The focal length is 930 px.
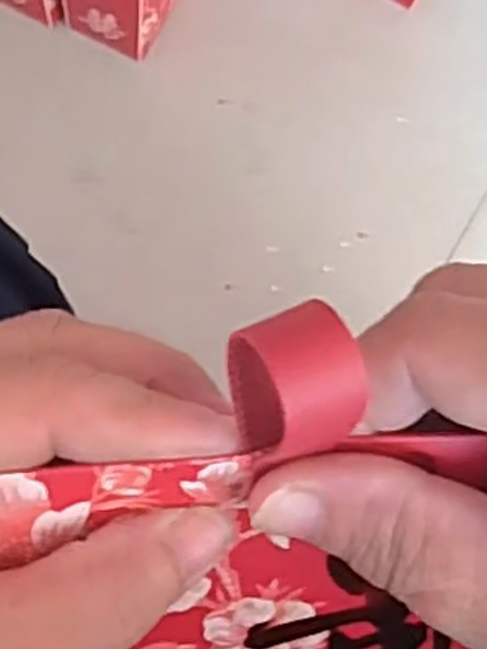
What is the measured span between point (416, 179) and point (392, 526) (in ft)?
2.073

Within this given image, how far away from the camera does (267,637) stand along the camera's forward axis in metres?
0.209

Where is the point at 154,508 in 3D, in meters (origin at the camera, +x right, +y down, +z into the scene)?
(-0.017, 0.035, 0.178)

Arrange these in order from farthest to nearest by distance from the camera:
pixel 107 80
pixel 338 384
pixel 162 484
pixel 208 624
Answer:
1. pixel 107 80
2. pixel 208 624
3. pixel 162 484
4. pixel 338 384

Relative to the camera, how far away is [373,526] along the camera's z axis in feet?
0.552

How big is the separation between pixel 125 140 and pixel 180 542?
580 mm

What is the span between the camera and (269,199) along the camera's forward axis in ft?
2.411

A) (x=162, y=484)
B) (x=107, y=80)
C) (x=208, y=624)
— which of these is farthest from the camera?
(x=107, y=80)

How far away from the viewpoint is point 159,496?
6.88 inches

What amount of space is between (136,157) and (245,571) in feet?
1.826

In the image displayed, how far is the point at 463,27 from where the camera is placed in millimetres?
823

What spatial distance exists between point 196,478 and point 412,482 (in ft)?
0.130

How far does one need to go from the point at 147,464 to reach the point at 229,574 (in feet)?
0.137

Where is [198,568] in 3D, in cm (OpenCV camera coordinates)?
(-0.9, 4.7, 17.9)

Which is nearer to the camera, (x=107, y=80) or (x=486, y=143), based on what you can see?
(x=107, y=80)

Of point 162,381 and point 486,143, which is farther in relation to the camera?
point 486,143

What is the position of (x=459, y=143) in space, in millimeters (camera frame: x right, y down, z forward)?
(181, -152, 785)

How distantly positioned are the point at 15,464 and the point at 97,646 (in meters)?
0.036

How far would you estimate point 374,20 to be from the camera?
822mm

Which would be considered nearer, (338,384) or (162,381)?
(338,384)

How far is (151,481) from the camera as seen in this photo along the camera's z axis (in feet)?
0.564

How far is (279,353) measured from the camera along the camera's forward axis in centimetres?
14.5

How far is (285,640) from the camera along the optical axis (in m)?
0.211
